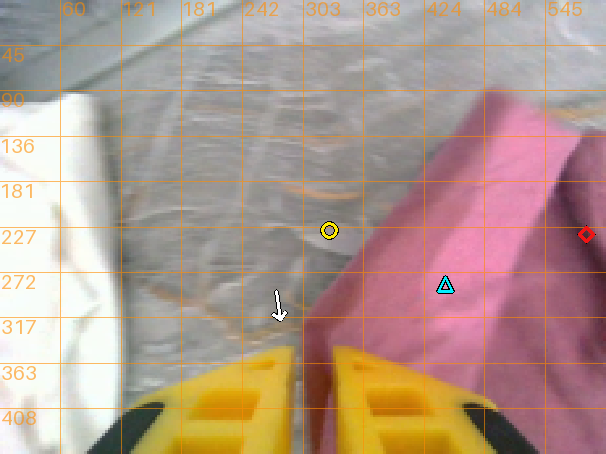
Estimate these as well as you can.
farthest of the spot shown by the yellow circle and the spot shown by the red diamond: the spot shown by the yellow circle
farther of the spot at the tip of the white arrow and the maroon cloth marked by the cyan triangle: the spot at the tip of the white arrow
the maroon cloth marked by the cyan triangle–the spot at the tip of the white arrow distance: 6.6cm
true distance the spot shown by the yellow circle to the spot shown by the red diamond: 7.9cm
